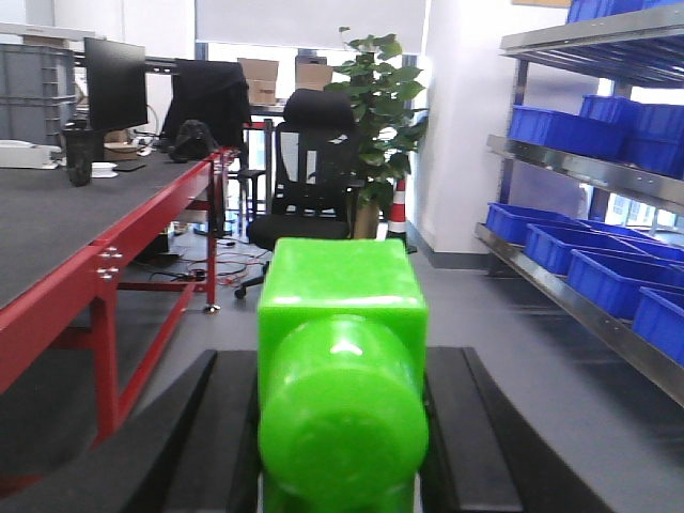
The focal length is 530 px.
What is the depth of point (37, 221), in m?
1.314
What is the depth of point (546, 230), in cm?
254.2
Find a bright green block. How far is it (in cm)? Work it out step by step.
Pixel: (342, 321)
Edge pixels: (259, 376), (425, 375)
Apparent size = √((425 − 259)² + (376 − 375)²) = 166 px
Real size ≈ 2.8 cm
Depth = focal length × real size ÷ apparent size = 530 × 2.8 ÷ 166 = 8.9 cm
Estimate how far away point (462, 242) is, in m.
3.200
